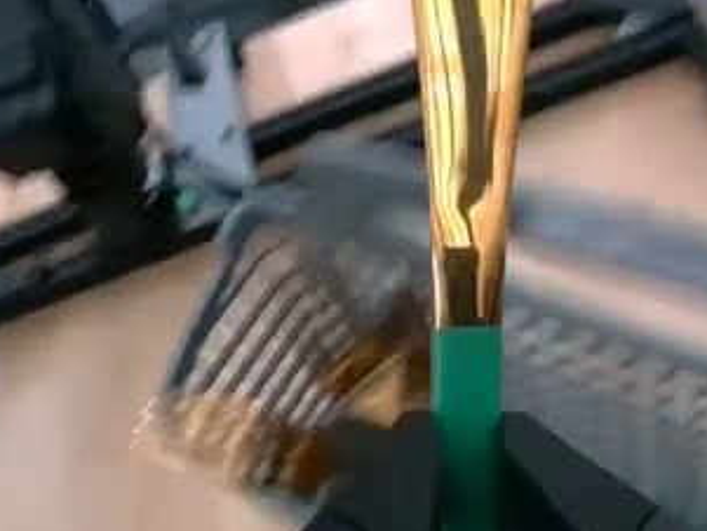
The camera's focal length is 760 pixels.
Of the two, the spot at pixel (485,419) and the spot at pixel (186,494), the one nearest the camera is the spot at pixel (485,419).
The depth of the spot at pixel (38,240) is 53.8 cm.
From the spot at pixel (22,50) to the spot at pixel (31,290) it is 17.4 cm.
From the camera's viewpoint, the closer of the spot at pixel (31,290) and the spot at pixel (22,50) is the spot at pixel (22,50).
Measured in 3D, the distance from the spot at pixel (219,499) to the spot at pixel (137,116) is 22.8 cm.
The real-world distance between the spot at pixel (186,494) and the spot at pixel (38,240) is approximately 22.6 cm.
